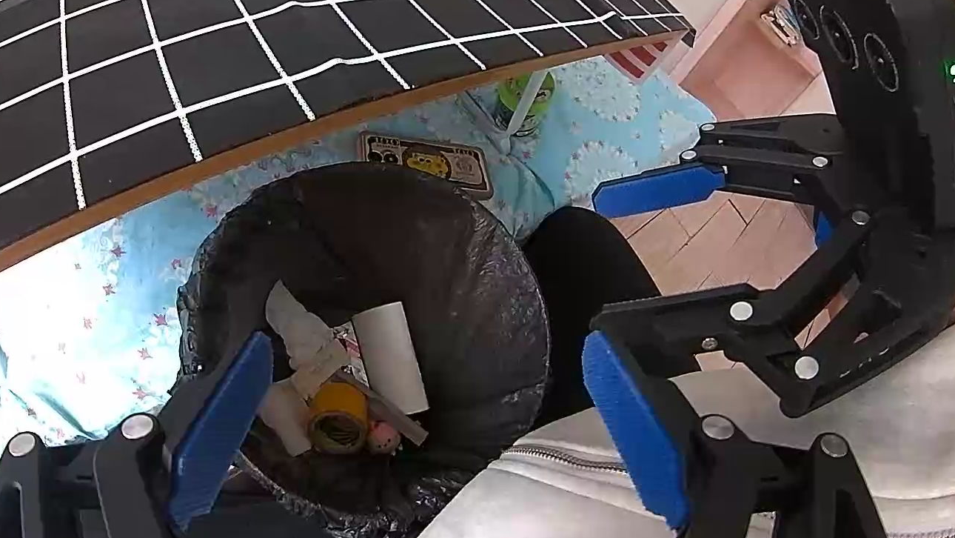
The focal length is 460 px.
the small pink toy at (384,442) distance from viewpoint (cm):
34.4
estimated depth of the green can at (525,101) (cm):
51.6
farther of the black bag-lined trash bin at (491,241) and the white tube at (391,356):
white tube
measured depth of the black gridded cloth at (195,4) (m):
0.194
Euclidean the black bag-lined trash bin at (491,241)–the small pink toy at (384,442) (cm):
19.0
